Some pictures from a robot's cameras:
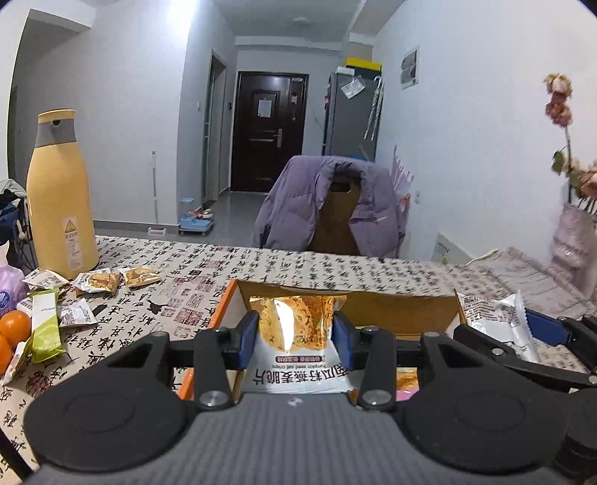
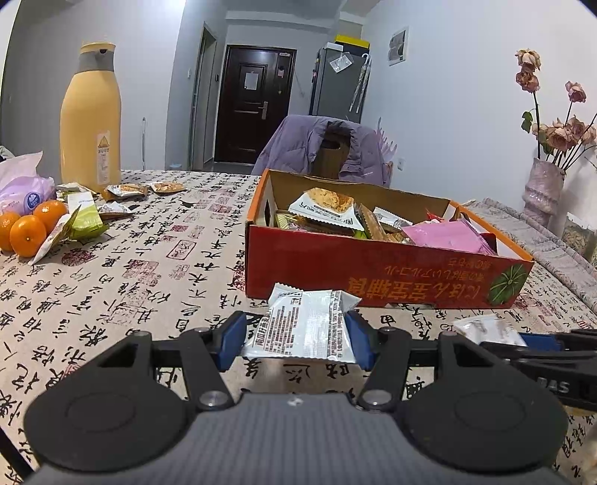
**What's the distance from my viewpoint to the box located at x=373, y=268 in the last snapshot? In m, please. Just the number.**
0.23

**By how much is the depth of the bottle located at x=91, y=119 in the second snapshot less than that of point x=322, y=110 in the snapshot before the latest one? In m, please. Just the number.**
3.85

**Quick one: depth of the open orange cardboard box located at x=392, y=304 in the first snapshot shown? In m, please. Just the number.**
0.35

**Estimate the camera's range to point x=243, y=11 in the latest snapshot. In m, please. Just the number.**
3.18

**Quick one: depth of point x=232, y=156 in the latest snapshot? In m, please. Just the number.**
4.54

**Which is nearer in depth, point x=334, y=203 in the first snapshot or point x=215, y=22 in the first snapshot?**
point x=334, y=203 in the first snapshot

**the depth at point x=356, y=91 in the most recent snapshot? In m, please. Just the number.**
2.71

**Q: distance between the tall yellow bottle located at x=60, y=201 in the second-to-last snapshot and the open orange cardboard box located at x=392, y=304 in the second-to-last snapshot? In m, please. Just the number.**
0.55

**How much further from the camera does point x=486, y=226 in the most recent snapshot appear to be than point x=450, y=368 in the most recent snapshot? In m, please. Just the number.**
0.27

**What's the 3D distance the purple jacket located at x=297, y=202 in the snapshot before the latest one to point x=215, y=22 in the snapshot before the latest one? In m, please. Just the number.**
3.10

